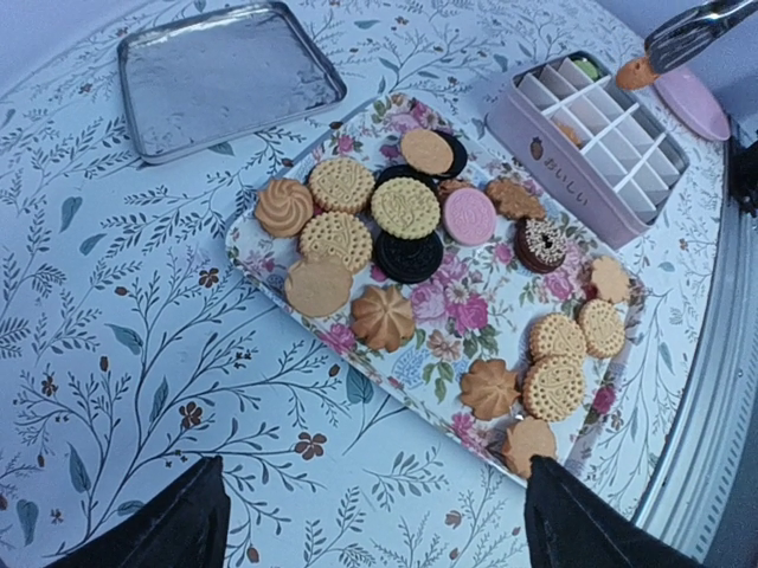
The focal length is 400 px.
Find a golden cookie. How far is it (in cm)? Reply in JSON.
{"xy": [333, 233], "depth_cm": 26.4}
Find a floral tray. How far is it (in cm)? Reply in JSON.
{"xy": [477, 308], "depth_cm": 27.8}
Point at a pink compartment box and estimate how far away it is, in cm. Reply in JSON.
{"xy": [614, 176], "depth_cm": 30.9}
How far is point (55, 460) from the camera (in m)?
0.18
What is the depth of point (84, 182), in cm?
25.6
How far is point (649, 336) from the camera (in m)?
0.31
